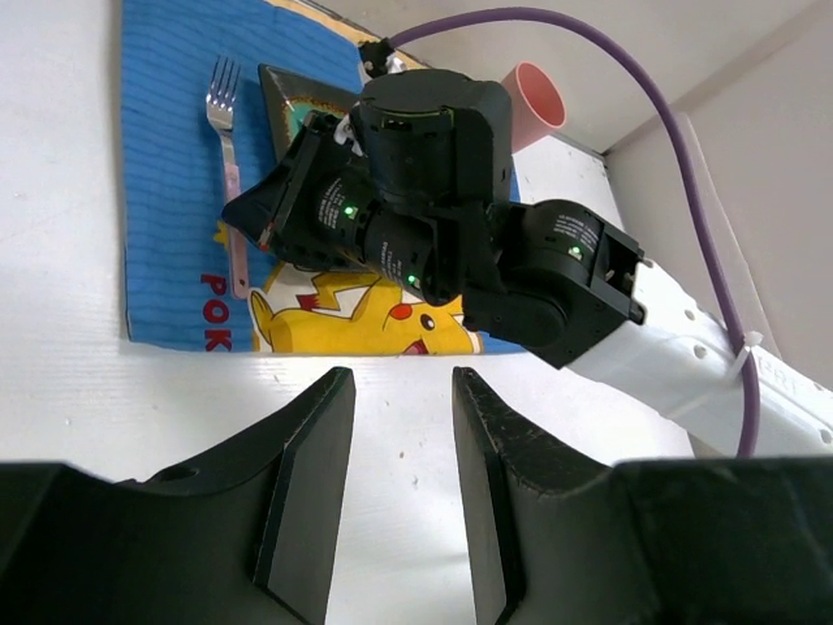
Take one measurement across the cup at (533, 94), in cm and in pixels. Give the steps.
Real span ≈ 9.0 cm
Edge pixels: (528, 63), (540, 138)
Span in pixels = sqrt((540 - 528)^2 + (138 - 63)^2) = 76 px
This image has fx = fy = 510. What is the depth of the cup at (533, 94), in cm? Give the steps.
Distance = focal length * real span / span in pixels = 510 * 9.0 / 76 = 60.4 cm
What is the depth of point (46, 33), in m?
0.375
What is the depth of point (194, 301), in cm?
37.4
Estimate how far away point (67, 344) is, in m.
0.319
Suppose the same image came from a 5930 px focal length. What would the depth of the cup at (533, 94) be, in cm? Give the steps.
Distance = focal length * real span / span in pixels = 5930 * 9.0 / 76 = 702.2 cm
